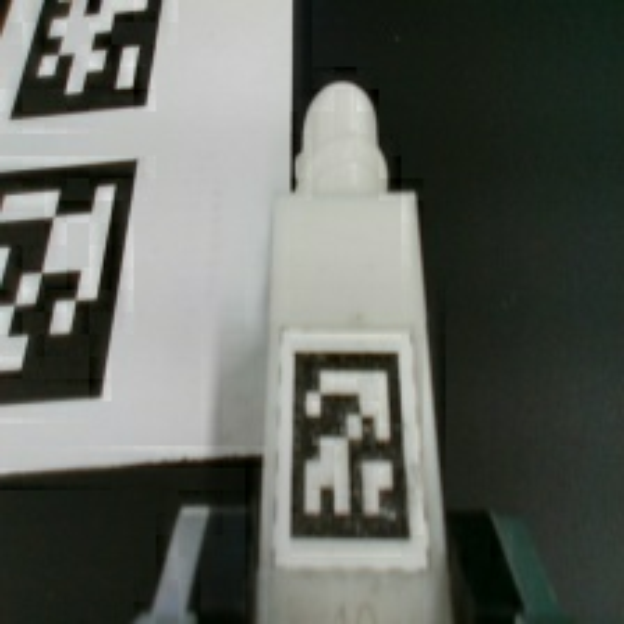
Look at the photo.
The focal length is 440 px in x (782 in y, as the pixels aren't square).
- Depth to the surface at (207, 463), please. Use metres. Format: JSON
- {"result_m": 0.110}
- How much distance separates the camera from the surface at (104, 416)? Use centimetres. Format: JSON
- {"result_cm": 11.6}
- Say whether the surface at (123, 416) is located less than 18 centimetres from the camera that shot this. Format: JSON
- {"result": true}
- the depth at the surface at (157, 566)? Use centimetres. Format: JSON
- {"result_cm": 10.3}
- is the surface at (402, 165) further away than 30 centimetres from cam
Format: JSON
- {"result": false}
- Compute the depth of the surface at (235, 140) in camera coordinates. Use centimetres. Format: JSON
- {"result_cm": 14.5}
